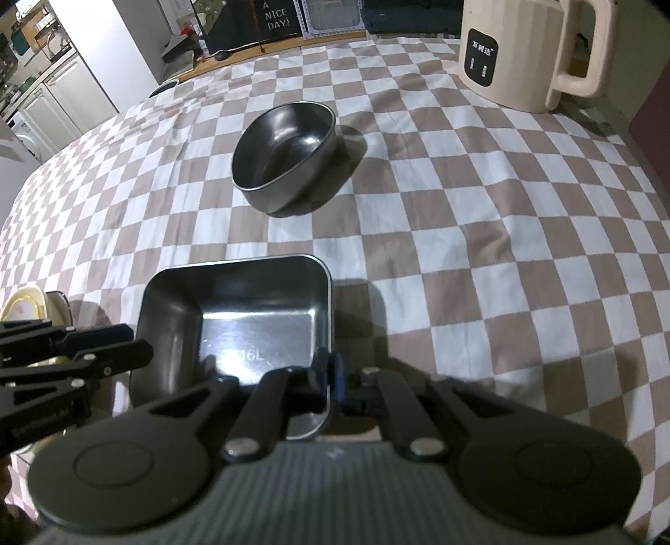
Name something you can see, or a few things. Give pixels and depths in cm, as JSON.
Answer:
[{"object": "steel tray", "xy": [234, 319], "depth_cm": 22.2}, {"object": "checked cloth", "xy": [461, 235], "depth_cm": 22.6}, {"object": "oval steel bowl", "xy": [287, 155], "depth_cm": 28.5}]

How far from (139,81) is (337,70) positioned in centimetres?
207.7

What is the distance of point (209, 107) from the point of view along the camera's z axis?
1.222 ft

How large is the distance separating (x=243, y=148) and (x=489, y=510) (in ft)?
0.933

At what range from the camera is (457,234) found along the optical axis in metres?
0.227

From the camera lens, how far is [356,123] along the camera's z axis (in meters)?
0.300

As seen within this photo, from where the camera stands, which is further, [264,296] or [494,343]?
[264,296]

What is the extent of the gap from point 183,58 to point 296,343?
2.365 meters

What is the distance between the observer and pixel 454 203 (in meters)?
0.241

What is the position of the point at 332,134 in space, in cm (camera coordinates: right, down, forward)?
(-0.2, -11.3, 23.8)

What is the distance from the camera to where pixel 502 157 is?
25.5 centimetres

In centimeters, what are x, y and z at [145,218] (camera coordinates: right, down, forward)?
(-20.8, -6.1, 29.3)

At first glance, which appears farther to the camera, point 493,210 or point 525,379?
point 493,210

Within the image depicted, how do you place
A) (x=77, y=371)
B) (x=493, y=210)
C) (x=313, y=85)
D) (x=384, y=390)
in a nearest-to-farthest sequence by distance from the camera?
(x=384, y=390) → (x=77, y=371) → (x=493, y=210) → (x=313, y=85)

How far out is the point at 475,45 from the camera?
26.0 centimetres

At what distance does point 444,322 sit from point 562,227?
145mm

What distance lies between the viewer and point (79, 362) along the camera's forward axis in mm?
120

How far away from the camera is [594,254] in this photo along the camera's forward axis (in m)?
0.200
